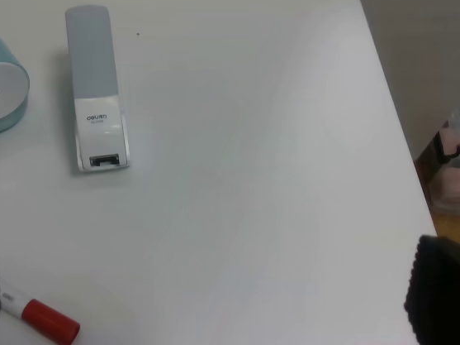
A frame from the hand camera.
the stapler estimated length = 14 centimeters.
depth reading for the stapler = 40 centimeters.
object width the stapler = 3 centimeters.
